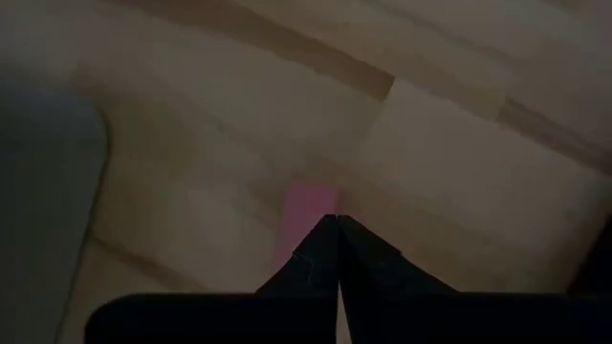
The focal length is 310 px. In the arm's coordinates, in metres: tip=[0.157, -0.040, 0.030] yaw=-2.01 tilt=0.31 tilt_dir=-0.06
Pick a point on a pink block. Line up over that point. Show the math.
Pink block: at (311, 199)
Spot straight below the gripper: (340, 205)
Offset right in the picture ≈ -0.014 m
Offset up in the picture ≈ 0.003 m
Picture right, in the arm's axes = (cos(yaw), sin(yaw)) = (cos(-2.01), sin(-2.01)) = (-0.425, -0.905)
Picture up, in the arm's axes = (-sin(yaw), cos(yaw)) = (0.905, -0.425)
Move = offset right × picture right + offset up × picture up = -0.014 × (-0.425, -0.905) + 0.003 × (0.905, -0.425) = (0.009, 0.011) m
New position = tip + move = (0.157, -0.040) + (0.009, 0.011) = (0.166, -0.029) m
Distance to move = √(0.009² + 0.011²) = 0.014 m
Lined up before moving (within 0.02 m)? 0.014 < 0.02, so yes
